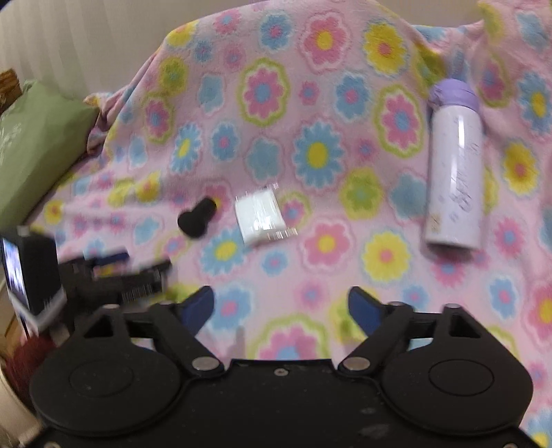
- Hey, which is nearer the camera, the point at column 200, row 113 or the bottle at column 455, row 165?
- The bottle at column 455, row 165 is nearer.
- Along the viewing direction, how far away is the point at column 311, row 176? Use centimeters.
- Looks like 29.6 centimeters.
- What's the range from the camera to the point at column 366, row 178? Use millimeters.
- I'd say 271 millimeters.
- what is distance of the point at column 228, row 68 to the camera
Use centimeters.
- That's 27.0 centimeters.
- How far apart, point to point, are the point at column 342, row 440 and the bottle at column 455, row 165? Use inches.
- The distance is about 10.0 inches.
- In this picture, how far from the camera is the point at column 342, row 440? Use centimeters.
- Around 3.4 centimeters.
